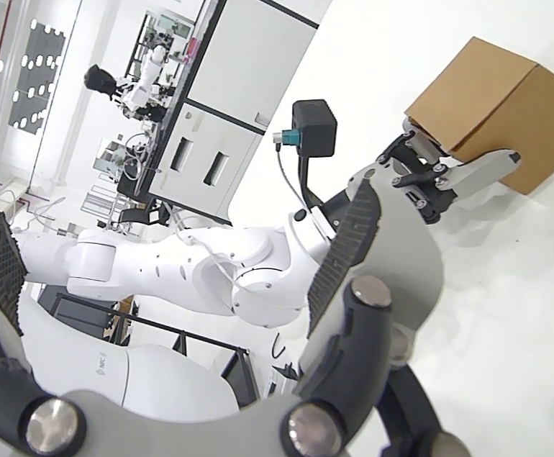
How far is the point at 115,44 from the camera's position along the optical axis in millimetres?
5240

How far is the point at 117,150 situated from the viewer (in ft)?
18.02

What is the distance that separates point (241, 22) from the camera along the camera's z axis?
38.53 inches

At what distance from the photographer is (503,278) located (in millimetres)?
323

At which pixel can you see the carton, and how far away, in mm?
[508,108], 271 mm

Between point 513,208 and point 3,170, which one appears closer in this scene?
point 513,208

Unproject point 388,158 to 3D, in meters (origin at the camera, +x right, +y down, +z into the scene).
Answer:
(0.105, -0.069, 0.364)

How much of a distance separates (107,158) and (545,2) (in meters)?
6.16

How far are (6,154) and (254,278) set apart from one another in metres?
7.00

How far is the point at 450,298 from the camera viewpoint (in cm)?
35.7

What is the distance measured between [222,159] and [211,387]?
0.78m

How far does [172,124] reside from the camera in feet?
3.49

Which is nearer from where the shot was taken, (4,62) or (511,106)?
(511,106)

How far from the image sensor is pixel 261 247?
369mm

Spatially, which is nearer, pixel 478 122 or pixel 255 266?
pixel 478 122

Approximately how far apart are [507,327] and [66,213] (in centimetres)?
683.2

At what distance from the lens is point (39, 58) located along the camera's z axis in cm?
487.5

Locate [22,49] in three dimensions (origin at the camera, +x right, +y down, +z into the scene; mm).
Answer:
(-4242, -3013, 4713)
